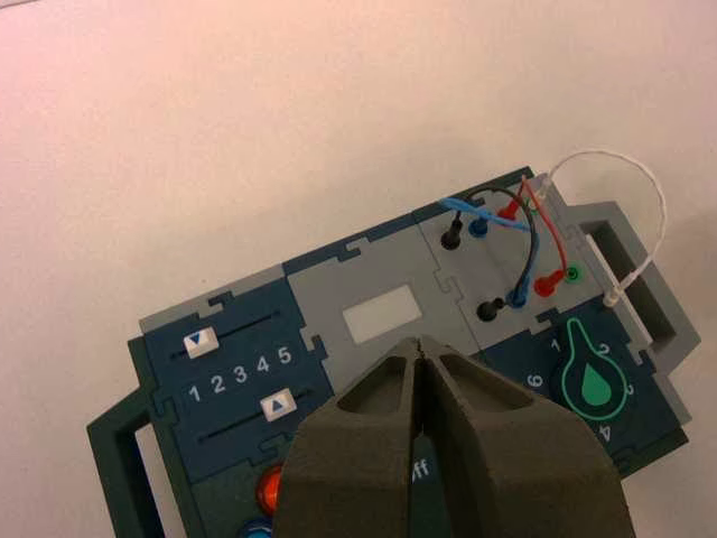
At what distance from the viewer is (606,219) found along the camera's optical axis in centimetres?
35.3

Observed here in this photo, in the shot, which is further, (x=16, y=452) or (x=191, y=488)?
(x=16, y=452)

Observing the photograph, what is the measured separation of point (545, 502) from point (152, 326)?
12.20 inches

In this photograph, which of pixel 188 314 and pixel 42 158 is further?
pixel 42 158

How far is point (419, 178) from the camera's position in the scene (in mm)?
457

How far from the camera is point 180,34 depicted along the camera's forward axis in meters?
0.508

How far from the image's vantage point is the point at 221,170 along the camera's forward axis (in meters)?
0.460

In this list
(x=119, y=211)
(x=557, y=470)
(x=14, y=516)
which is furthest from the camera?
(x=119, y=211)

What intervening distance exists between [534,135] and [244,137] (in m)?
0.283

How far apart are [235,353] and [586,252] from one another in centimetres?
25.7

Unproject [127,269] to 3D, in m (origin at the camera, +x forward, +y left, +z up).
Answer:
(0.431, 0.200, -0.001)

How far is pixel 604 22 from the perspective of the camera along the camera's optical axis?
0.516 m

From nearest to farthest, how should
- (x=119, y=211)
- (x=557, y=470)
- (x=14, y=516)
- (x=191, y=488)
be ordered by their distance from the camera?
(x=557, y=470) < (x=191, y=488) < (x=14, y=516) < (x=119, y=211)

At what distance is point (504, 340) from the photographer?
323 mm

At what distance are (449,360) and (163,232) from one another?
0.383 m

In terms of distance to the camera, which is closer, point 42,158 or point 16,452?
point 16,452

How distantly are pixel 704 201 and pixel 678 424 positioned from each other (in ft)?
0.827

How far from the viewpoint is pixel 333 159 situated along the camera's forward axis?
46.3 cm

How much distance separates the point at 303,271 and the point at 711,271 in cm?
37.4

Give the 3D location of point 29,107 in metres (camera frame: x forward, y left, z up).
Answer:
(0.482, 0.315, 0.156)

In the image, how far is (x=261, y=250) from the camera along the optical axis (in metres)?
0.436

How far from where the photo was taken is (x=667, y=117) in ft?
1.568

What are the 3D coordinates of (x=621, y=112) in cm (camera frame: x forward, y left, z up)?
(48.0, -26.9, 16.0)
